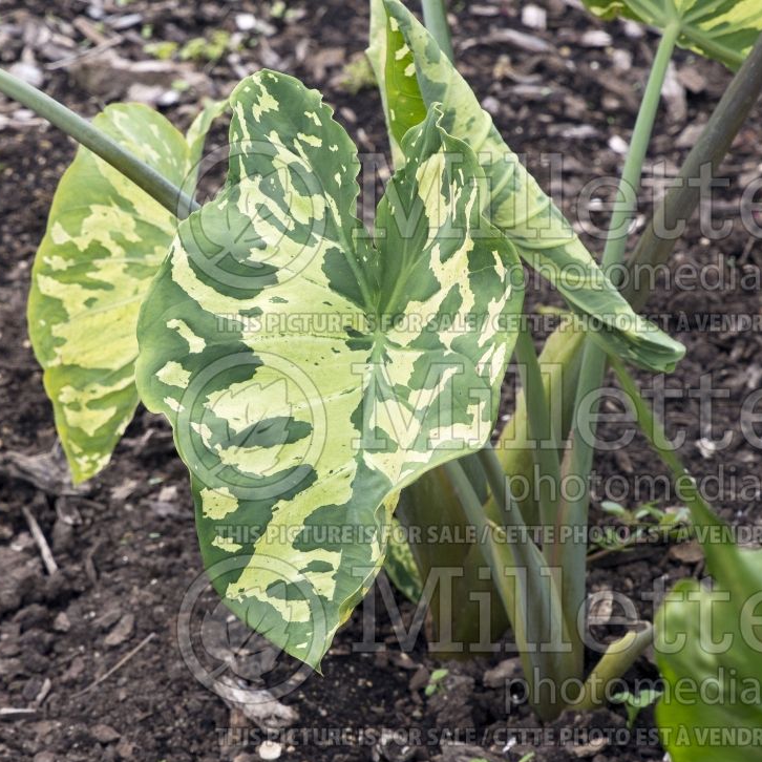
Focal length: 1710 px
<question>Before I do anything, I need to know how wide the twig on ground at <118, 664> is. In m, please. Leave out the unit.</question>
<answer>0.005</answer>
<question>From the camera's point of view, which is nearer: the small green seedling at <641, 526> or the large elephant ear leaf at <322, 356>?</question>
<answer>large elephant ear leaf</answer>
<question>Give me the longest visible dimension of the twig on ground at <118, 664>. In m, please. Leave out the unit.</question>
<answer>0.062</answer>
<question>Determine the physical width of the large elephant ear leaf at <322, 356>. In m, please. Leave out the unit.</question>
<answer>0.172</answer>
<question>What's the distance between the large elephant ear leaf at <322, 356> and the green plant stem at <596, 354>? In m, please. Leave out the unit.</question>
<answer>0.191</answer>
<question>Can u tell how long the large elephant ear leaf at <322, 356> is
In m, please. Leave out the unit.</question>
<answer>0.255</answer>
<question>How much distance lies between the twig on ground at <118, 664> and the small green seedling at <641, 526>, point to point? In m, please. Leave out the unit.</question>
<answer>0.343</answer>
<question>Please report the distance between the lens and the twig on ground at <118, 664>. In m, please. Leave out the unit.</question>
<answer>1.042</answer>
